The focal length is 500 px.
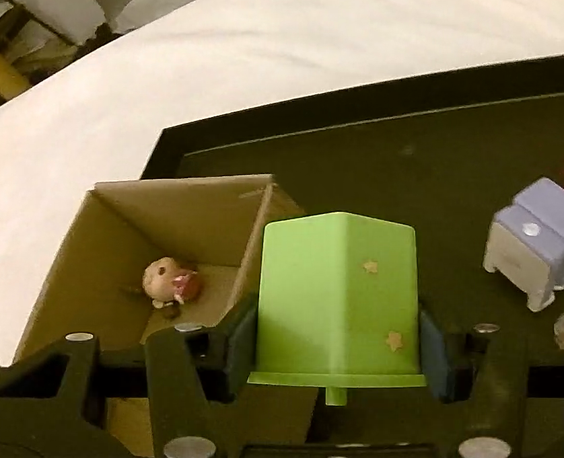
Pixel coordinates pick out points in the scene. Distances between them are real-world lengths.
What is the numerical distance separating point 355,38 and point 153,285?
0.276 meters

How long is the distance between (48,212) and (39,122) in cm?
21.9

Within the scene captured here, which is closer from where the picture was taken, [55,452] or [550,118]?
[55,452]

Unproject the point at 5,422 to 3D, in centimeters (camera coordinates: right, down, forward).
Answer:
(-4.1, 2.8, 6.1)

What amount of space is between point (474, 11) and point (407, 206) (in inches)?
7.57

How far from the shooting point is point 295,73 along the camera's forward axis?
44.3cm

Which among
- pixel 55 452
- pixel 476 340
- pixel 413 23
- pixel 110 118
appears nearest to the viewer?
pixel 55 452

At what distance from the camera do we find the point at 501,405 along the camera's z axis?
65mm

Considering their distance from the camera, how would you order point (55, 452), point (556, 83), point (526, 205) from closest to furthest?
point (55, 452), point (526, 205), point (556, 83)

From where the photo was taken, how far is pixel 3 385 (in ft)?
0.239

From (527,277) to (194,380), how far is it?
20.1cm

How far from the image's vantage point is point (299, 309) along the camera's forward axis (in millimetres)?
121

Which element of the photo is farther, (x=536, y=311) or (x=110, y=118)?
(x=110, y=118)

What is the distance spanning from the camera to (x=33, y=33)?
162.6 cm

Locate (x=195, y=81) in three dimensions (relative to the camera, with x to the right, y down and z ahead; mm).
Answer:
(-95, -156, 514)

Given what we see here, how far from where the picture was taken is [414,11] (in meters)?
0.406

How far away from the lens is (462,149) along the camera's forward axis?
31.6cm

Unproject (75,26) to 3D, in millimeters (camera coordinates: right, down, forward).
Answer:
(-849, -785, 1770)

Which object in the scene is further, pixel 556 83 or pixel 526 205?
pixel 556 83

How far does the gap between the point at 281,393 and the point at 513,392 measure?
172 millimetres

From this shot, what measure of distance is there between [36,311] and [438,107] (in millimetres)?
307

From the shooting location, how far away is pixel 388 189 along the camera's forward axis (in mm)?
331

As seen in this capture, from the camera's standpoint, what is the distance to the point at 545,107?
29.8cm
